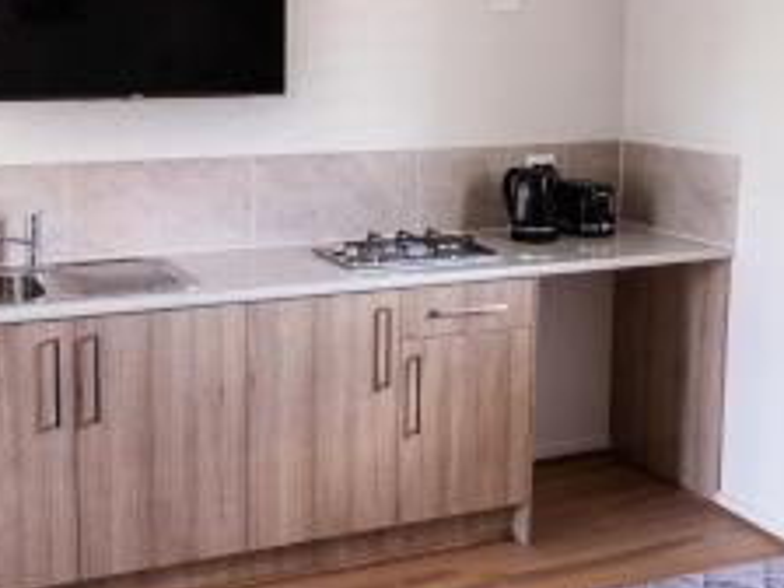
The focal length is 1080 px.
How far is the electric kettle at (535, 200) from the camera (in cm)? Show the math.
Opposite edges: (531, 158), (531, 241)
Actual span ≈ 28.9 cm
Span in the image = 241 - 158 = 83 px
Depth = focal length × actual span / span in the image = 1080 × 28.9 / 83 = 376.0 cm
